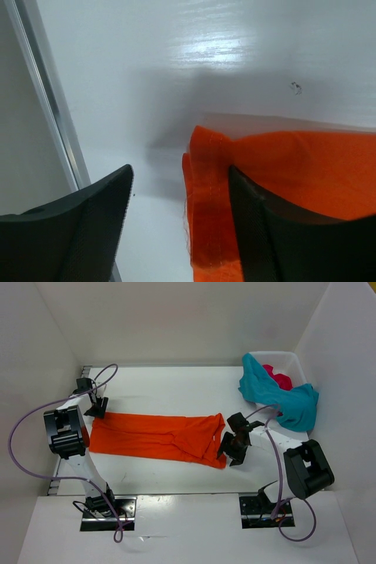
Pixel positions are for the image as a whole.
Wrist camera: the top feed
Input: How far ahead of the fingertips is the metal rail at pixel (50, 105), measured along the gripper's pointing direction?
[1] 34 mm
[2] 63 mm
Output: [2] 63 mm
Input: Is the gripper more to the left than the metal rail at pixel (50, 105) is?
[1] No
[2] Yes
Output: [1] No
